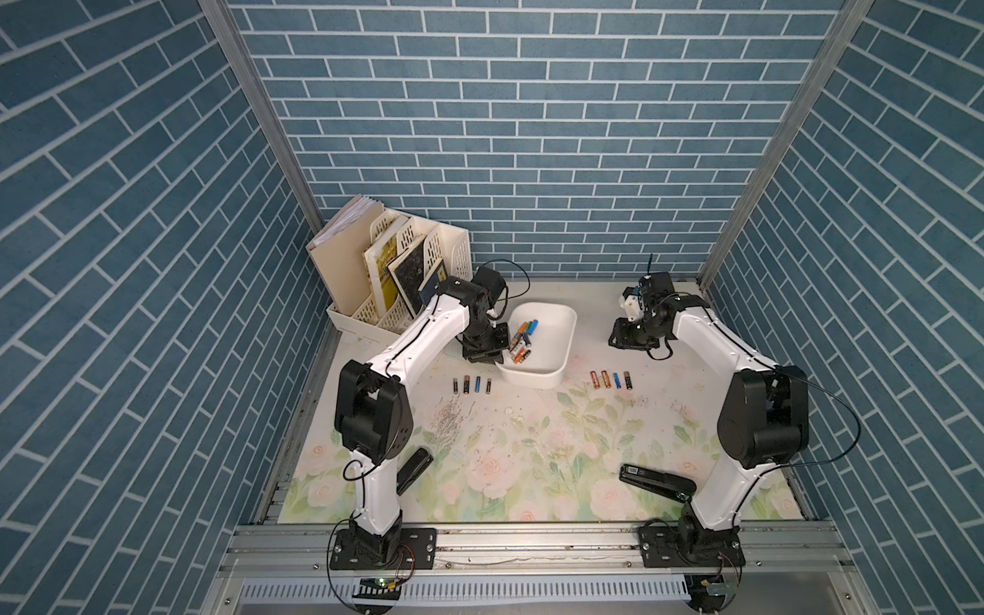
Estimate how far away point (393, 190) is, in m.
1.022
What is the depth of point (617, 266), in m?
1.235
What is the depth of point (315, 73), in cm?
80.6
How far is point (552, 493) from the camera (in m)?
0.824
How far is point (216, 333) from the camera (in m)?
0.720
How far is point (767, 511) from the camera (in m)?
0.805
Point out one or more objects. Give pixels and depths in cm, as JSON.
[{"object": "black cover book", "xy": [407, 270], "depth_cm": 99.5}, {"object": "white vented cable duct", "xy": [250, 590], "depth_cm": 71.1}, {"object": "aluminium base rail", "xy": [252, 548], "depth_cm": 76.2}, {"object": "black stapler", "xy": [681, 488], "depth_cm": 79.4}, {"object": "white perforated file organizer", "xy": [382, 309], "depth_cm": 105.6}, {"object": "yellow cover book", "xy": [376, 258], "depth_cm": 91.6}]
